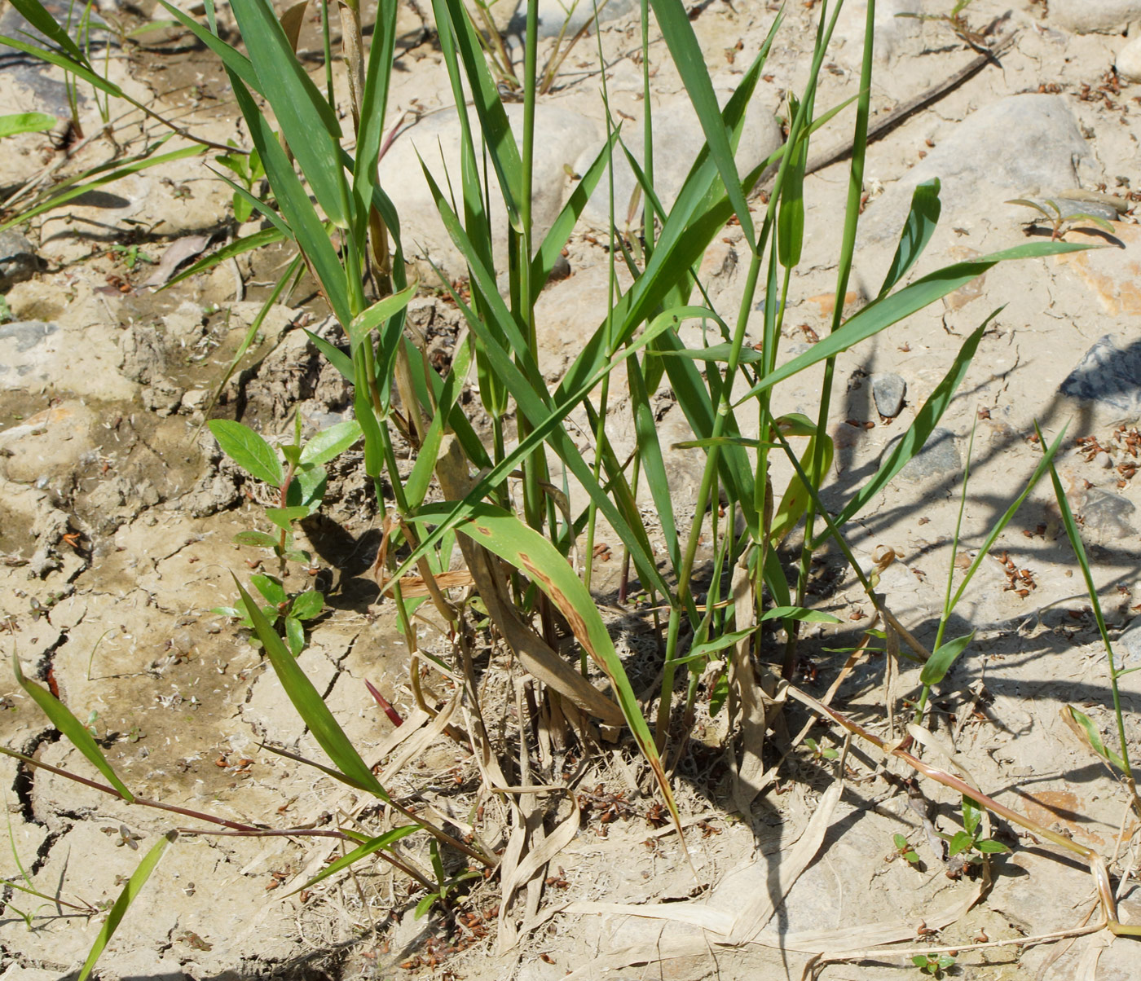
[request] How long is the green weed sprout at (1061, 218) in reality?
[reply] Roughly 6.5 cm
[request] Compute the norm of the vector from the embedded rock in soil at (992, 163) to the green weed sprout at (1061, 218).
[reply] Roughly 7.8 cm
